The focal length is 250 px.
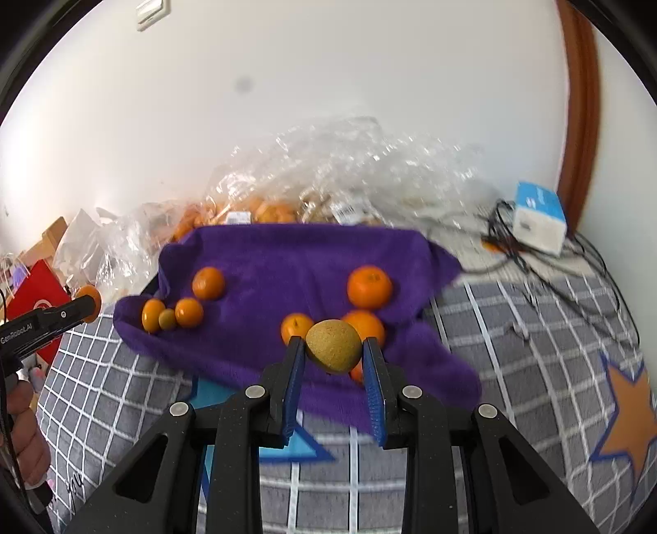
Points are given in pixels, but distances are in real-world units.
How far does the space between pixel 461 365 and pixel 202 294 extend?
269 millimetres

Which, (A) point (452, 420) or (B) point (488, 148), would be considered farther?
(B) point (488, 148)

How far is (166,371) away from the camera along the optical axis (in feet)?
0.693

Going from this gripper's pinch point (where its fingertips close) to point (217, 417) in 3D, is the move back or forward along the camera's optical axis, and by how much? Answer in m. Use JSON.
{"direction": "back", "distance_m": 0.063}

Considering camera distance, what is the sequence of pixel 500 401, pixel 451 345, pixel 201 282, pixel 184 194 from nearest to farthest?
pixel 500 401
pixel 451 345
pixel 201 282
pixel 184 194

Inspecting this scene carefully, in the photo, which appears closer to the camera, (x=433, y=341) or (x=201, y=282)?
(x=433, y=341)

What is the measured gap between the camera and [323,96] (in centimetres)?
33.2

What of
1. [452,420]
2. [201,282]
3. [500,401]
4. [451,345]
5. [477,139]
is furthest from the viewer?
[477,139]

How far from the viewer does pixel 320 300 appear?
26.1 centimetres

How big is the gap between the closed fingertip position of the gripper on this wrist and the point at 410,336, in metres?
0.089

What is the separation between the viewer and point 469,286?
0.249 metres

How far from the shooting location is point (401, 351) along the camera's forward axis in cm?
19.3

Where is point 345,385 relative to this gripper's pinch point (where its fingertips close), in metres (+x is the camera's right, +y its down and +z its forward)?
(0.008, 0.044, 0.052)

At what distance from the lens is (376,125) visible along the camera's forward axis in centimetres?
35.2

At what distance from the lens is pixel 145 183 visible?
443 mm

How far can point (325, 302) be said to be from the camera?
0.847 feet

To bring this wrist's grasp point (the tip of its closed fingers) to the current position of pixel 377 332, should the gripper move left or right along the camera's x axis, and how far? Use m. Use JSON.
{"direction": "right", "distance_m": 0.034}

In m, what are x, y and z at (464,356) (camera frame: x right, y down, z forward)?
(0.116, 0.068, 0.195)

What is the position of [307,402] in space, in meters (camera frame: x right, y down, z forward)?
(-0.019, 0.089, 0.166)

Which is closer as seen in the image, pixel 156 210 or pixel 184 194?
pixel 156 210

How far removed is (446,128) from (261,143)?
1.007 feet

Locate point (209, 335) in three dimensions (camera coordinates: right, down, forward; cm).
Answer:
(-13.0, 5.9, 23.9)

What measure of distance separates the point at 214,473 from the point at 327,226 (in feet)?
0.959

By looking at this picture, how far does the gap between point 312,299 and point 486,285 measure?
19.3 cm

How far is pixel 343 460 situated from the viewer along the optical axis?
0.149m

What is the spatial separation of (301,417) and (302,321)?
7.9cm

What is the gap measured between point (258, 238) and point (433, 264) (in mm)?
230
